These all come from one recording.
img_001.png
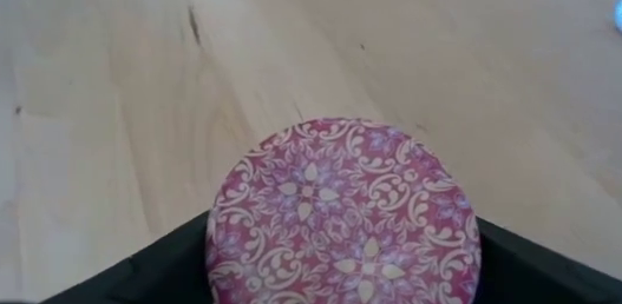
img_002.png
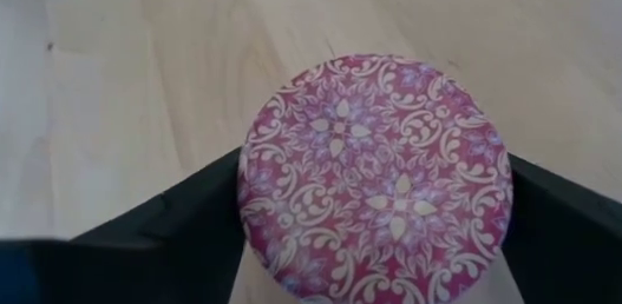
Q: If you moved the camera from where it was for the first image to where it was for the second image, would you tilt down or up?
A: Down.
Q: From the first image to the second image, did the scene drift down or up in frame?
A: Up.
